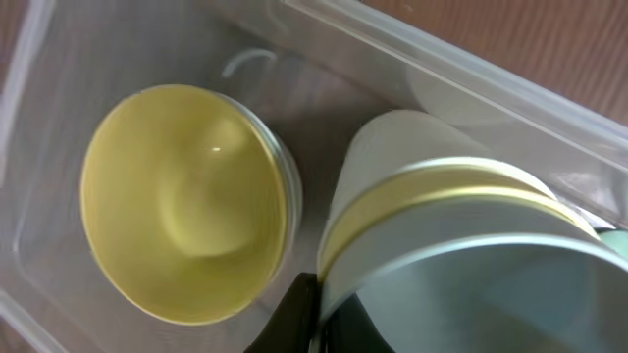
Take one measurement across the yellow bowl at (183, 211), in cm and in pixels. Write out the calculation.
Actual size: about 12.3 cm
Opposite edges: (183, 85), (183, 324)
Size in the image = 324 - 85 = 239 px
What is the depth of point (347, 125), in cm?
19.3
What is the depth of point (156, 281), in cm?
18.4
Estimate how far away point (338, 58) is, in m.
0.191
